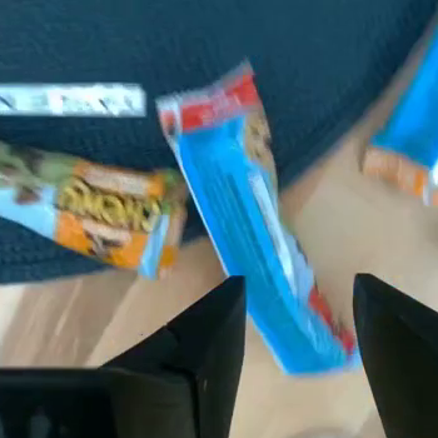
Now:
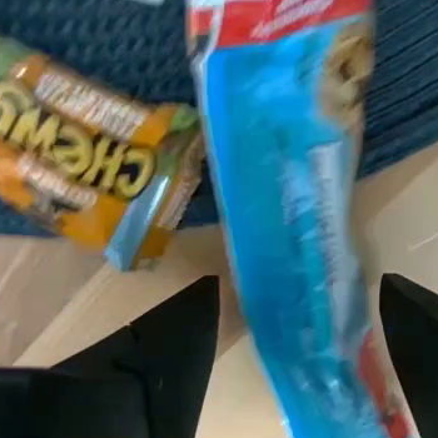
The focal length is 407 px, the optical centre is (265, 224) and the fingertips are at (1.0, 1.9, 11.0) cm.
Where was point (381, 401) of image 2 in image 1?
[330, 321]
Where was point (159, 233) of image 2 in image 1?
[169, 250]
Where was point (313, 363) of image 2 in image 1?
[281, 305]
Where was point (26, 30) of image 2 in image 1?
[65, 146]
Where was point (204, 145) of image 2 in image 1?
[188, 190]
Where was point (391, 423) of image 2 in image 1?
[341, 336]
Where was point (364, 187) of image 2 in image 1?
[287, 194]
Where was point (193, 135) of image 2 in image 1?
[179, 186]
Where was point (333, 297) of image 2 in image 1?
[281, 261]
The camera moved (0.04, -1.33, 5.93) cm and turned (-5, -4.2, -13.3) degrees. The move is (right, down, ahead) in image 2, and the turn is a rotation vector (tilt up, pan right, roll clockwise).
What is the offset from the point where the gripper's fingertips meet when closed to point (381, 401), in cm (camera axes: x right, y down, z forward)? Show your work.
Match in image 1: (330, 321)
Lens distortion: small
With the camera's turn undone = (330, 321) rotated by (5, 4.2, 13.3) degrees = (339, 301)
Shift in y = 301 − 401 = -100 px
Pixels from centre = 301 − 224 = 77 px
Depth = (focal length × move down − pixels from centre × move ahead) / shift = (407 × (-1.33) − 77 × 5.93) / (-100) = (-541.31 − 456.61) / (-100) = -997.92 / (-100) = 10.0 cm
Right of the camera = (x − centre x) × depth / focal length = (381 − 265) × 10.0 / 407 = 2.9 cm
Down from the camera = (y − centre y) × depth / focal length = (401 − 224) × 10.0 / 407 = 4.3 cm
Offset = (right, down, depth) − fingertips = (2.9, 4.3, 10.0) − (1.0, 1.9, 11.0) = (1.9, 2.4, -1.0) cm
Between the fingers? no
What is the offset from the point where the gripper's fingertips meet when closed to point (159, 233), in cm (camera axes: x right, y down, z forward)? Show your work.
Match in image 1: (169, 250)
Lens distortion: small
With the camera's turn undone = (169, 250) rotated by (5, 4.2, 13.3) degrees = (200, 196)
Shift in x = 200 − 159 = 41 px
Pixels from centre = 200 − 265 = -65 px
Depth = (focal length × move right − pixels from centre × move ahead) / shift = (407 × 0.04 − (-65) × 5.93) / 41 = (16.28 − (-385.45)) / 41 = 401.73 / 41 = 9.8 cm
Right of the camera = (x − centre x) × depth / focal length = (159 − 265) × 9.8 / 407 = -2.6 cm
Down from the camera = (y − centre y) × depth / focal length = (233 − 224) × 9.8 / 407 = 0.2 cm
Offset = (right, down, depth) − fingertips = (-2.6, 0.2, 9.8) − (1.0, 1.9, 11.0) = (-3.6, -1.7, -1.2) cm
Between the fingers? no
